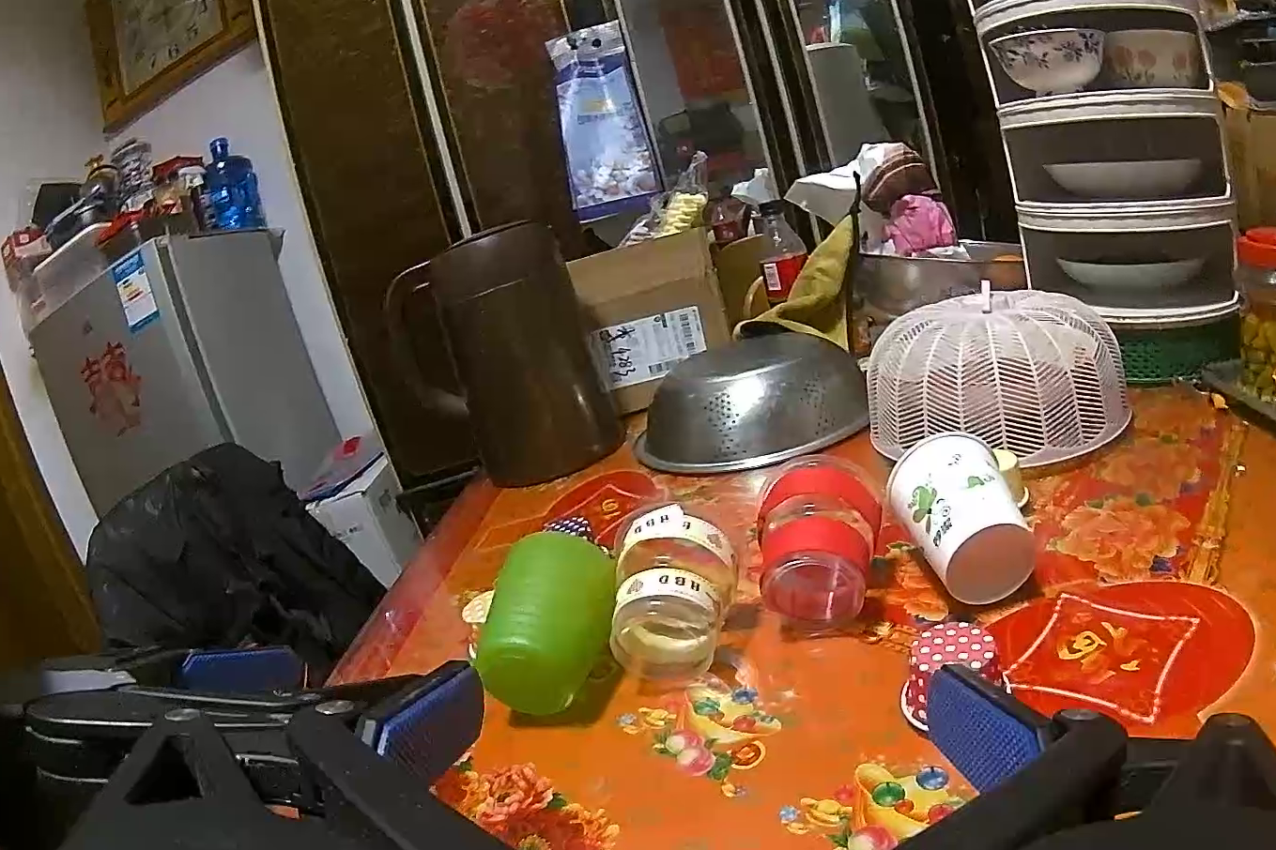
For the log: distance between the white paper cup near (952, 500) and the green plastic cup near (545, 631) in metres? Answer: Estimated: 0.206 metres.
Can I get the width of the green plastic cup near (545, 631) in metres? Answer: Best guess: 0.061 metres.
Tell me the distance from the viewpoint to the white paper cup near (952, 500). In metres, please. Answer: Maybe 0.328 metres.
